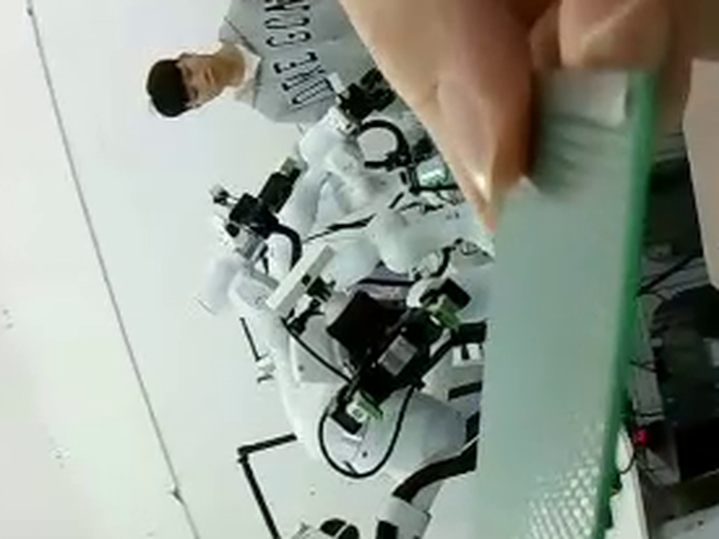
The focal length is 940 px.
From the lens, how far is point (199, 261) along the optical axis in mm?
4871

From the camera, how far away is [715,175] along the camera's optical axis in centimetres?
81.6

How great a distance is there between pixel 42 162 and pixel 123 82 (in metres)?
0.597

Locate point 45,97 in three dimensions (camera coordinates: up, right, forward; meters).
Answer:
(0.906, -1.623, 4.639)

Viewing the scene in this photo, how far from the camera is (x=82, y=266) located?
4.853 meters

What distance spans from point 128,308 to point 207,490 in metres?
1.148

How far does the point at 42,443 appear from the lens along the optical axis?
5057 mm

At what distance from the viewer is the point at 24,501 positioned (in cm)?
512.5

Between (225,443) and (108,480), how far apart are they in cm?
72.5

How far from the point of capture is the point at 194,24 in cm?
461.8

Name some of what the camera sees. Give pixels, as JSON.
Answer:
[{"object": "board", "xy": [566, 496]}]

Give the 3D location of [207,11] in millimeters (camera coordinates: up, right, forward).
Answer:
(1312, -776, 4611)

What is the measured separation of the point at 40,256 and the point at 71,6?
1318 millimetres

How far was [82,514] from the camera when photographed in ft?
16.979

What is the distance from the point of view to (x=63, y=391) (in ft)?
16.408
